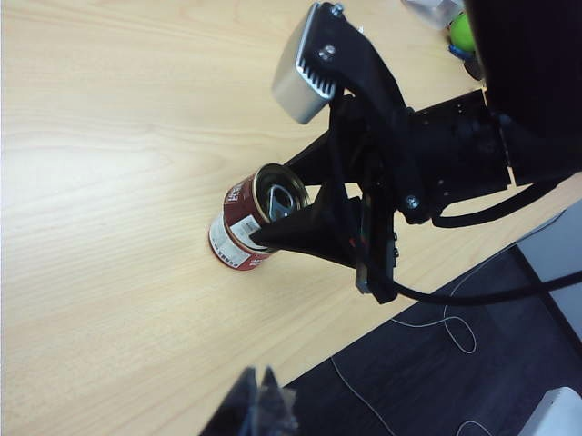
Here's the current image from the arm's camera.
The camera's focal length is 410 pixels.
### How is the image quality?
The scene is brightly lit but the image is slightly soft and grainy.

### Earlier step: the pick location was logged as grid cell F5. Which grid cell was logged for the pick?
F5

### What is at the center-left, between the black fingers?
Cans with red and white labels

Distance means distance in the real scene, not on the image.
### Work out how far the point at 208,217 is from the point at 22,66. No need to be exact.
roughly 18 cm

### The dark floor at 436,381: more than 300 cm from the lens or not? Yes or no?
no

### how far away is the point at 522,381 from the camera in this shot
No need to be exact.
roughly 161 cm

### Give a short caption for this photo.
Robot gripper at work over a wooden table

